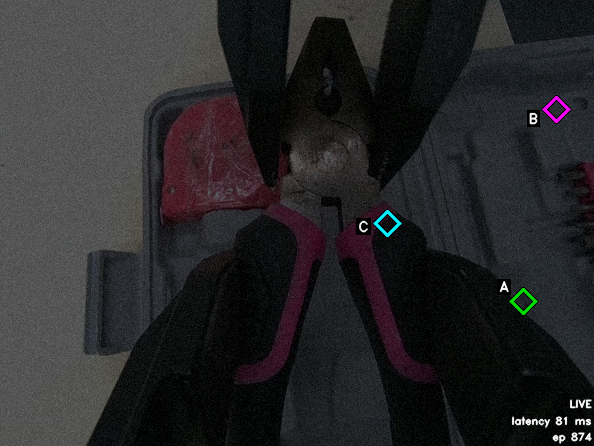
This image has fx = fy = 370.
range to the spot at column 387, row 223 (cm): 8.7
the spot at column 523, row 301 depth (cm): 15.3
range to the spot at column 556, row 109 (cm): 17.5
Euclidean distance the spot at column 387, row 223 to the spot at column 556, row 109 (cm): 14.7
